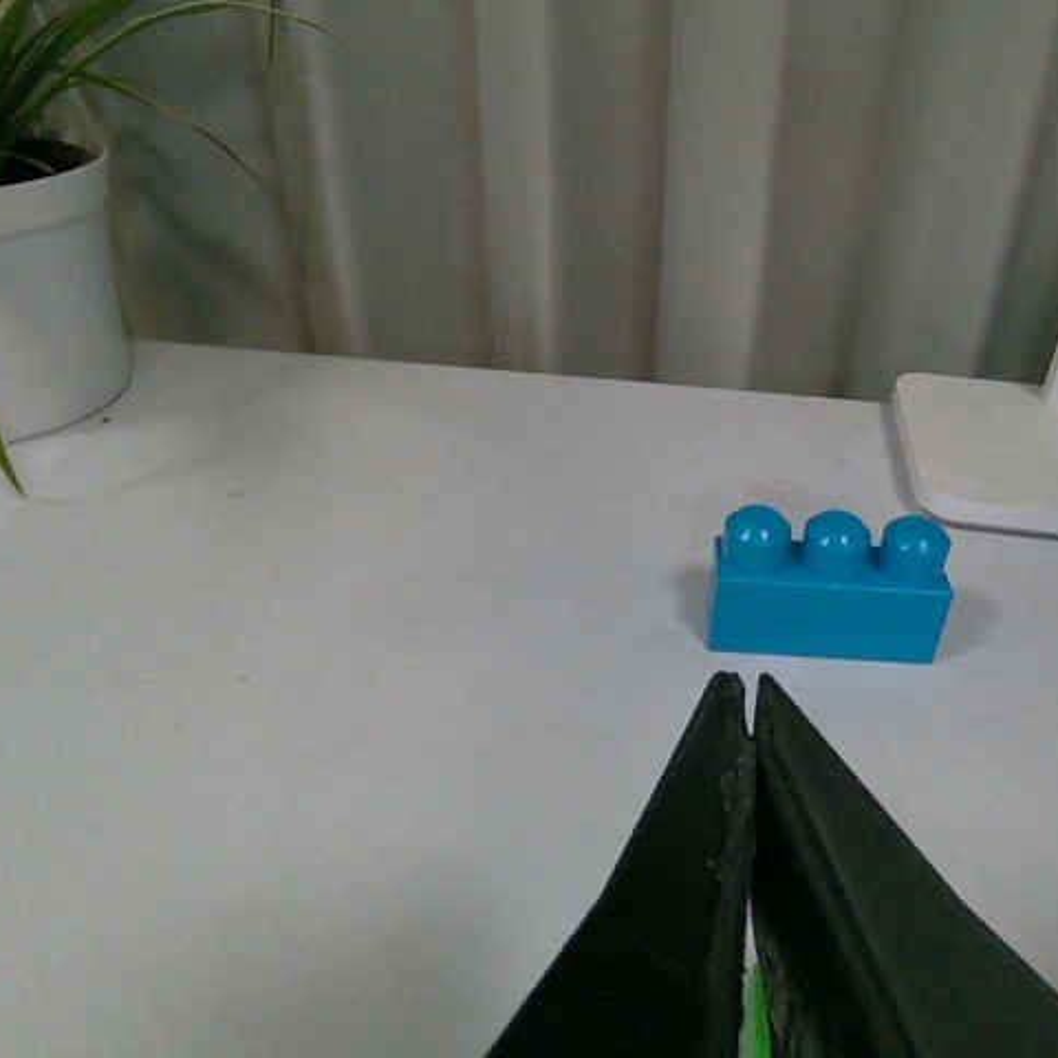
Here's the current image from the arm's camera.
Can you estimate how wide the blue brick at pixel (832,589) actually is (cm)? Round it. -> 6cm
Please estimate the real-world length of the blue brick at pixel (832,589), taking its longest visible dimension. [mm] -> 96mm
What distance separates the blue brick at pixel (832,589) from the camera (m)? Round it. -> 0.35m
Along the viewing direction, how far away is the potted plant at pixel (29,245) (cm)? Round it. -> 44cm
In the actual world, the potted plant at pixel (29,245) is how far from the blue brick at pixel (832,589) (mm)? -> 432mm
